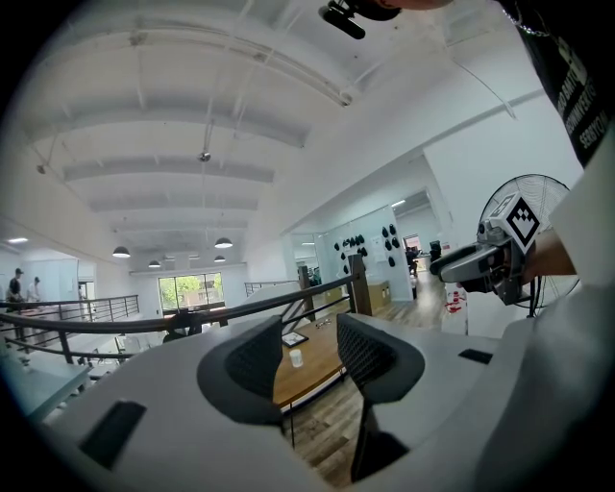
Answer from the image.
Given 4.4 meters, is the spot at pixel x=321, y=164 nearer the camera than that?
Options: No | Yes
Yes
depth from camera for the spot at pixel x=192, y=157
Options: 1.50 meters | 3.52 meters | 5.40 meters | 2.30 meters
2.30 meters
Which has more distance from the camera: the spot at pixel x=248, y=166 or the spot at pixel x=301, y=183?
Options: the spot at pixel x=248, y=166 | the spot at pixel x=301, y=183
the spot at pixel x=248, y=166
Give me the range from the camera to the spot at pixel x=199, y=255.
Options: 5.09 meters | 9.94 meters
5.09 meters
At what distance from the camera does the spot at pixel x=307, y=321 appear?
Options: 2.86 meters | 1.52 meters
2.86 meters
